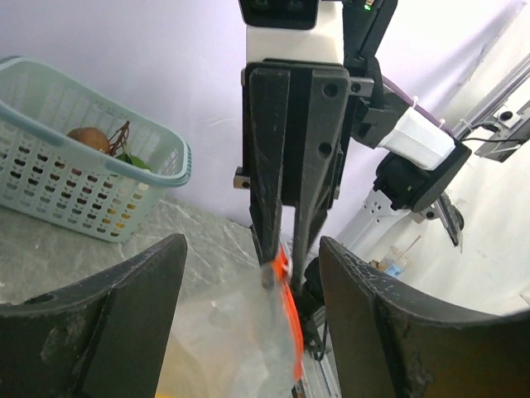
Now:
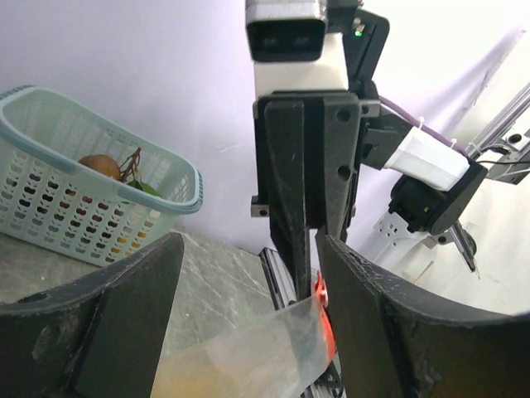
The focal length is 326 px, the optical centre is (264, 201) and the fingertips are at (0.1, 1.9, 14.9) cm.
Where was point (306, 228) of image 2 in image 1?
[280, 202]
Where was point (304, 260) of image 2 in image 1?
[272, 235]
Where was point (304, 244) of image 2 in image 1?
[274, 218]
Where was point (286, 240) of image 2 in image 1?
[261, 214]
